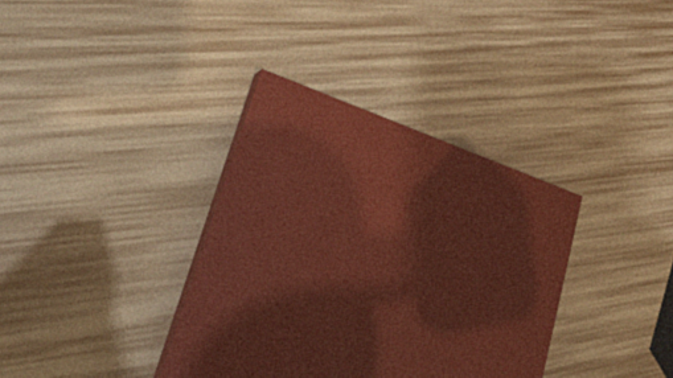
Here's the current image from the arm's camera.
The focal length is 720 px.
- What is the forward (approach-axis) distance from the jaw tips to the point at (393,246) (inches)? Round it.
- 2 inches.
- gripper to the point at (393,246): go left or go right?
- Right.
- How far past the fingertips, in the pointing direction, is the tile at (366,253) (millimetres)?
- 44 millimetres.
